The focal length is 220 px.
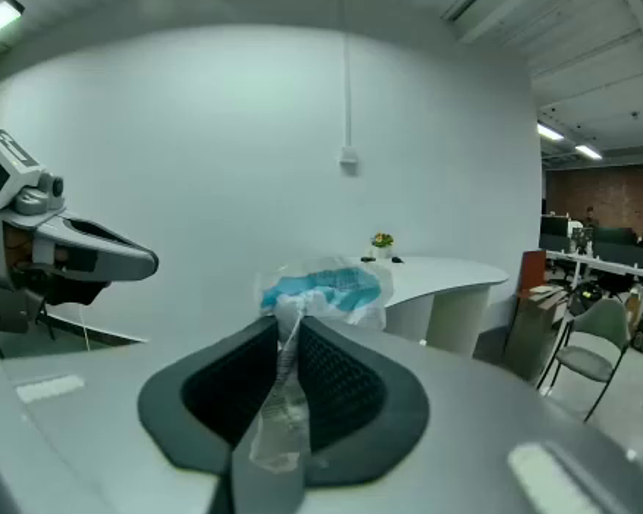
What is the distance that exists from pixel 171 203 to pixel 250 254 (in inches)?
21.34

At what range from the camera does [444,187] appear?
128.1 centimetres

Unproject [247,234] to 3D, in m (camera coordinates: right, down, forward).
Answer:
(-0.401, -0.116, 1.155)

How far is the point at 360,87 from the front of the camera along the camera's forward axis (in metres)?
1.044

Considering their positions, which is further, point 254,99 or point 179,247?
point 179,247

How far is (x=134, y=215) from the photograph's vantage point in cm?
102.0

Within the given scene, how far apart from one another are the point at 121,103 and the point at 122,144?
0.925 feet

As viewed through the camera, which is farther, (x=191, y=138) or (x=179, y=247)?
(x=179, y=247)

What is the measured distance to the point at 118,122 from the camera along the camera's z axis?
0.848m

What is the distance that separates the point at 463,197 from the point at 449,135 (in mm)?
410

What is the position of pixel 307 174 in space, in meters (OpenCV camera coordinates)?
(-0.070, -0.443, 1.128)

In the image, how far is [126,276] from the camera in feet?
0.538

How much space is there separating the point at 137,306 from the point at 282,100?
5.098 feet

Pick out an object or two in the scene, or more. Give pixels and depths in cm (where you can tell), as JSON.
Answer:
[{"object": "desk", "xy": [448, 273], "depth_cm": 100.8}, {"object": "crumpled wrapper", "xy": [314, 291]}]

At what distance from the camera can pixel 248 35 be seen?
0.852 meters

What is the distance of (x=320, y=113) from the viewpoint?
41.49 inches

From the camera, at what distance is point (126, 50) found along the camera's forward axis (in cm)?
70.6
